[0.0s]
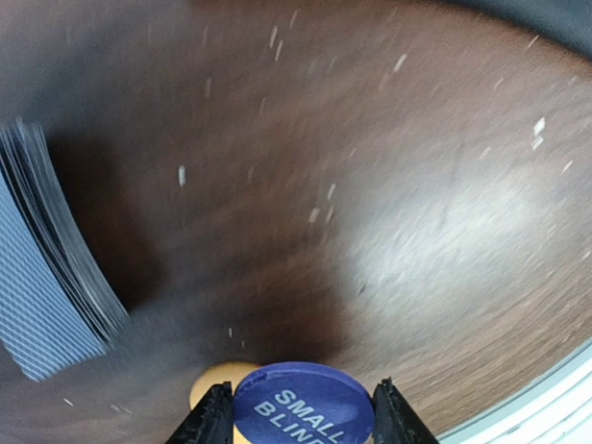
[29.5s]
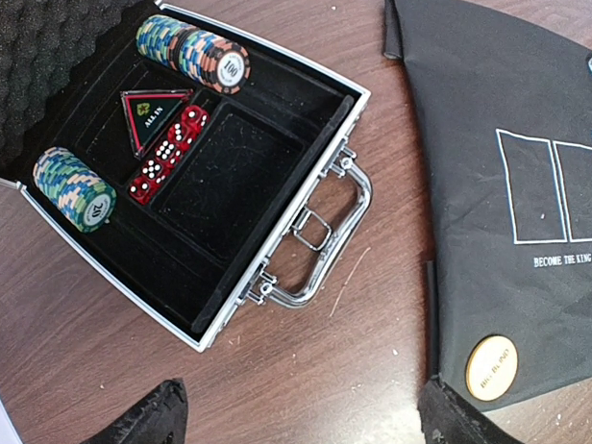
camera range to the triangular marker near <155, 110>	232 mm
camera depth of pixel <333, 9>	262 mm
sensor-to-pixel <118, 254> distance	211 mm
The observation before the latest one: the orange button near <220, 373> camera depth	119 mm
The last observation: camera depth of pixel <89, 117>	222 mm
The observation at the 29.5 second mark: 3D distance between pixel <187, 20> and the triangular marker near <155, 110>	83 mm
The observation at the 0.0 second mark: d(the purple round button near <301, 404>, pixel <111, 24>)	150 mm
